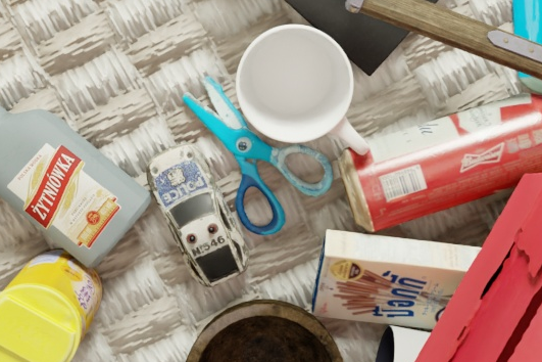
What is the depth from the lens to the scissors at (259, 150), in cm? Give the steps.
Edge pixels: (182, 95), (285, 219)
Actual size across the line of sight ~ 12.5 cm
Size in pixels = sqrt((285 - 182)**2 + (219 - 95)**2) = 161 px
Focal length ~ 940 px
Distance = focal length * actual size / size in pixels = 940 * 12.5 / 161 = 73.0 cm
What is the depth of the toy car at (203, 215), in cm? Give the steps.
Edge pixels: (165, 151), (228, 278)
Actual size across the line of sight ~ 10.8 cm
Size in pixels = sqrt((228 - 165)**2 + (278 - 151)**2) = 142 px
Distance = focal length * actual size / size in pixels = 940 * 10.8 / 142 = 71.5 cm
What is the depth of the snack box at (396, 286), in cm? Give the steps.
Edge pixels: (317, 270), (458, 286)
Actual size across the line of sight ~ 10.8 cm
Size in pixels = sqrt((458 - 317)**2 + (286 - 270)**2) = 142 px
Distance = focal length * actual size / size in pixels = 940 * 10.8 / 142 = 71.5 cm
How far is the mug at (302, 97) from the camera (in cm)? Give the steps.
Edge pixels: (234, 87), (354, 87)
Actual size across the line of sight ~ 8.7 cm
Size in pixels = 354 - 234 = 120 px
Distance = focal length * actual size / size in pixels = 940 * 8.7 / 120 = 68.1 cm
